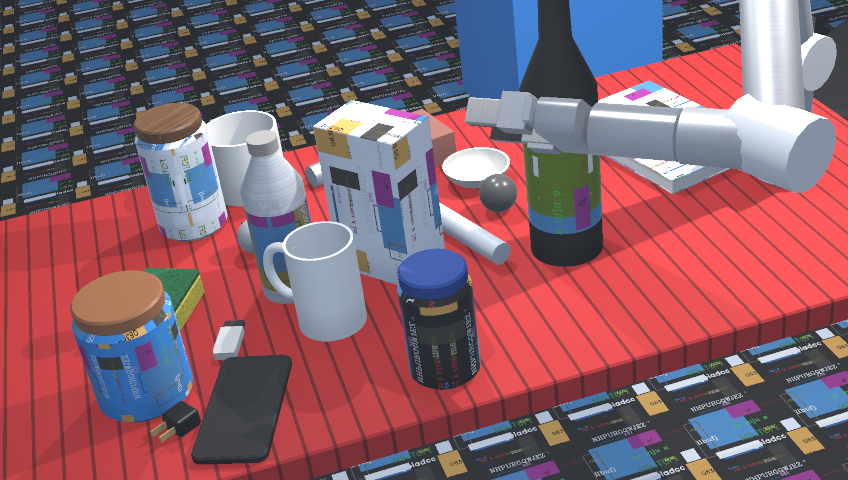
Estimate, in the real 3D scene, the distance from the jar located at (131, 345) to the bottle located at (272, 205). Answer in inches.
roughly 8.0 inches
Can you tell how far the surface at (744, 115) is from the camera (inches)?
roughly 34.1 inches
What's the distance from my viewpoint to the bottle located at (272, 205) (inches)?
roughly 44.9 inches
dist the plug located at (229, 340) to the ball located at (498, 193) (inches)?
roughly 13.3 inches
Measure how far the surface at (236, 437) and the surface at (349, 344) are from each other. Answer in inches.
roughly 6.3 inches
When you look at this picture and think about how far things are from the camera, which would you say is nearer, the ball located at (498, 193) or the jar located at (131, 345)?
the jar
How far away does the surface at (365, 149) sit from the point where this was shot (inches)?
roughly 44.5 inches
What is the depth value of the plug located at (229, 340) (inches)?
roughly 45.1 inches
